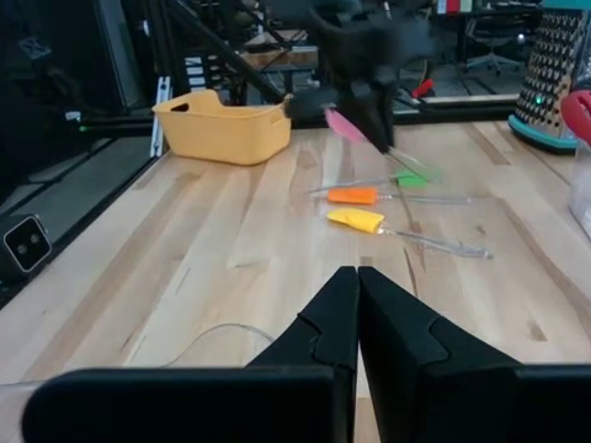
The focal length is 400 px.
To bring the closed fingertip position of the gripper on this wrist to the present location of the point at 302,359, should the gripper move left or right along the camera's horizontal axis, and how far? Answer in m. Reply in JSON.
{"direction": "left", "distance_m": 0.019}

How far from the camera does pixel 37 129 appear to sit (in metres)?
2.73

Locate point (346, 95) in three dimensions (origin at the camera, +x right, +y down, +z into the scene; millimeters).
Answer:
(49, -120, 377)

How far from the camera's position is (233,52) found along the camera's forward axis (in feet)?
2.35

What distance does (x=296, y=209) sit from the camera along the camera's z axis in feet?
1.56

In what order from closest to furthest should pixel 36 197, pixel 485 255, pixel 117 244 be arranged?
pixel 485 255
pixel 117 244
pixel 36 197

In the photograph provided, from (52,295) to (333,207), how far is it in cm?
29.3

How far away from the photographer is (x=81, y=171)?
2.74 meters

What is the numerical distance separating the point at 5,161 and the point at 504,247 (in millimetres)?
2878

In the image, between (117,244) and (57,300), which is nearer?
(57,300)

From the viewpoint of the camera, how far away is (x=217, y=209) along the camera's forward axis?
1.620ft

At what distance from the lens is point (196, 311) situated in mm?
341

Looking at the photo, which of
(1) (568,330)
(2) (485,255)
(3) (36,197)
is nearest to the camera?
(1) (568,330)

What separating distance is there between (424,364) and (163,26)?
0.76m

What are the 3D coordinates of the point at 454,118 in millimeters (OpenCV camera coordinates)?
(290, -187, 703)

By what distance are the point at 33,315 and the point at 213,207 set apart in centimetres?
21.2

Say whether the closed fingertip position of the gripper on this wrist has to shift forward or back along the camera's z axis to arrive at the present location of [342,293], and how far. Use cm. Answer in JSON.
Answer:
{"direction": "back", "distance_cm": 2.1}

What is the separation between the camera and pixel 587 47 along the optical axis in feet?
1.52

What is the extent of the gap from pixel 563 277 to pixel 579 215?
120 millimetres

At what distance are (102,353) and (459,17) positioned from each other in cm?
369.8

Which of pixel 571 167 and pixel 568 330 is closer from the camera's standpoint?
pixel 568 330

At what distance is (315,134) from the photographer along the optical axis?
2.298 feet

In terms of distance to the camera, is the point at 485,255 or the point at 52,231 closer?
the point at 485,255

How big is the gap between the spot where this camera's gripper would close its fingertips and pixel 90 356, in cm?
28.0

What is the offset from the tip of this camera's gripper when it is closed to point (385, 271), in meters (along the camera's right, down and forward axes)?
(0.063, 0.027, 0.250)

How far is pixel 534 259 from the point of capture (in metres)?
0.35

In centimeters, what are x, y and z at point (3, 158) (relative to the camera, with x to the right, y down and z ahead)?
(-170.5, -37.2, 247.3)
